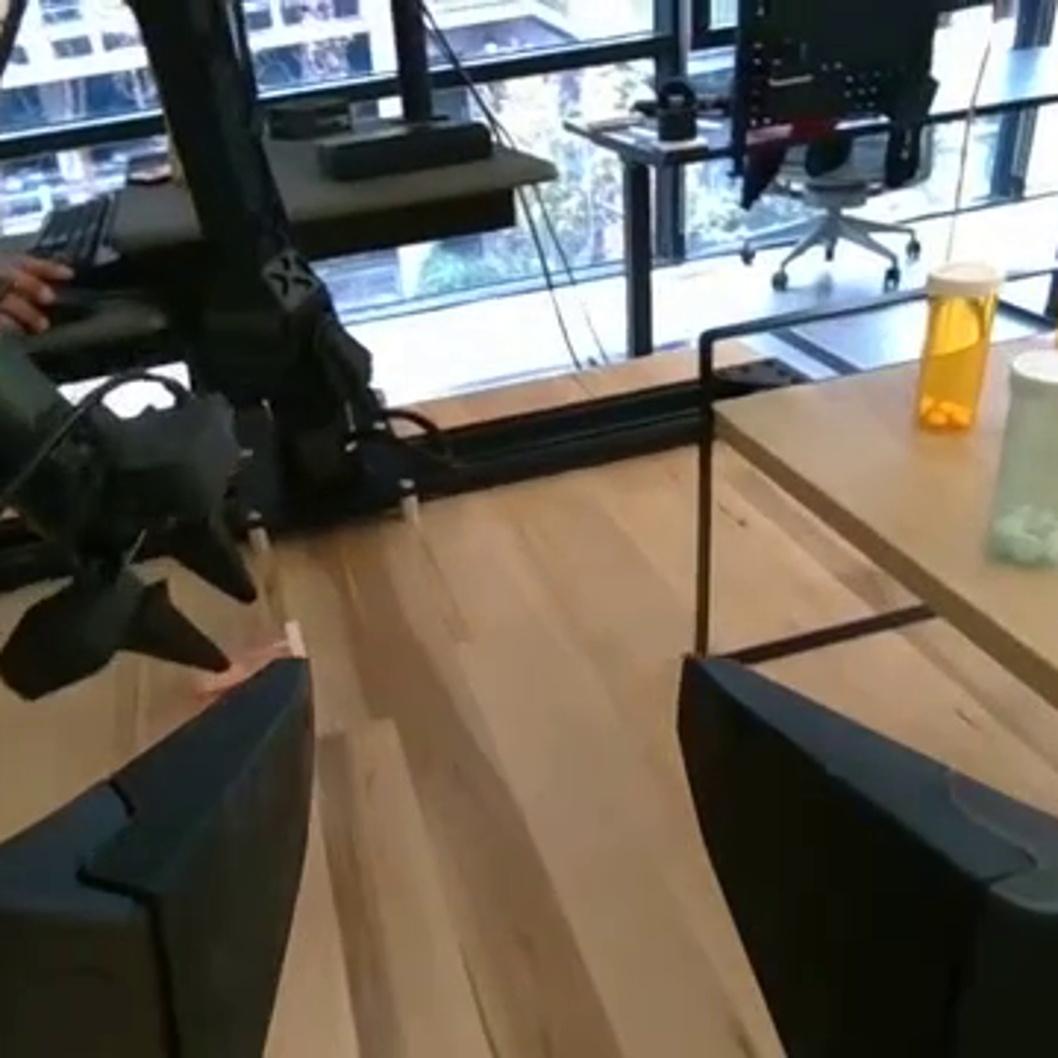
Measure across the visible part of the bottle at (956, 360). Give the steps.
Actual size ~ 6.4 cm
Edges: (951, 429), (965, 262)
Apparent size = sqrt((965 - 951)**2 + (429 - 262)**2) = 168 px
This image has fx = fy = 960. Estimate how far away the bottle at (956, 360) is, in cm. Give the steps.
Depth = focal length * actual size / apparent size = 960 * 6.4 / 168 = 36.6 cm
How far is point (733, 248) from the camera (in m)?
3.539
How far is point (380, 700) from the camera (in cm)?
50.2
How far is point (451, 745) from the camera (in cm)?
46.7
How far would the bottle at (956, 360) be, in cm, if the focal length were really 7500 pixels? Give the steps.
Depth = focal length * actual size / apparent size = 7500 * 6.4 / 168 = 285.7 cm
